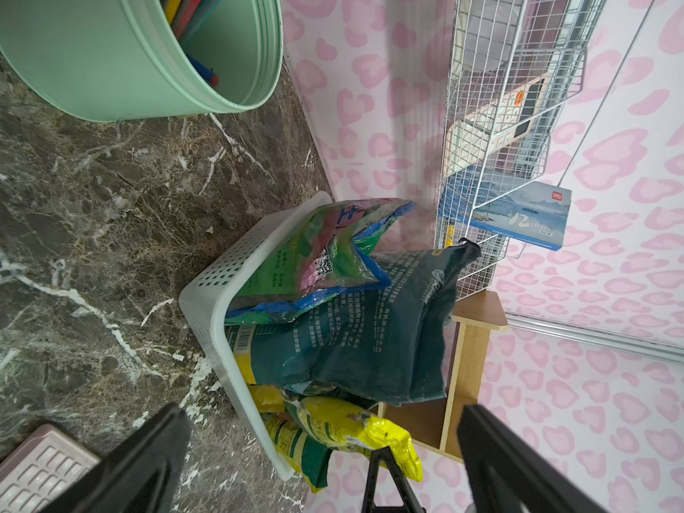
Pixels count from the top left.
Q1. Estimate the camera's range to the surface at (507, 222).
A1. 46.7 centimetres

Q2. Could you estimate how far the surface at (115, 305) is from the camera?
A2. 25.9 centimetres

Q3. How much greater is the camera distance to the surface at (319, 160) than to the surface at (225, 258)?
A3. 25.3 centimetres

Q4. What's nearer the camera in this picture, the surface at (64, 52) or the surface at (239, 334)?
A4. the surface at (64, 52)

